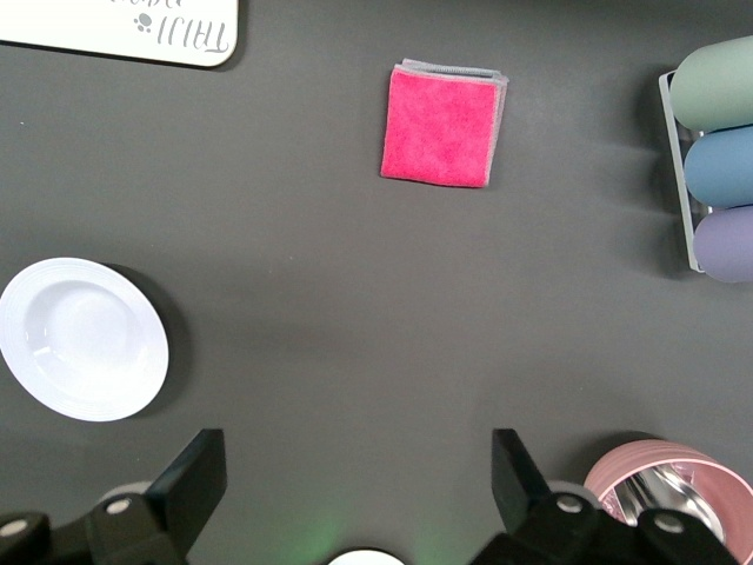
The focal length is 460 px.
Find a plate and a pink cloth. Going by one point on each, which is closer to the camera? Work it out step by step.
Plate: at (82, 334), depth ≈ 59.0 cm
Pink cloth: at (445, 108), depth ≈ 48.7 cm
Depths: 48.7 < 59.0
Answer: pink cloth
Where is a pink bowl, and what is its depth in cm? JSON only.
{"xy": [720, 485], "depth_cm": 54.0}
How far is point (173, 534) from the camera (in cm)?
11.6
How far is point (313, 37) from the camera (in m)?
0.490
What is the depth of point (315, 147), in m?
0.520
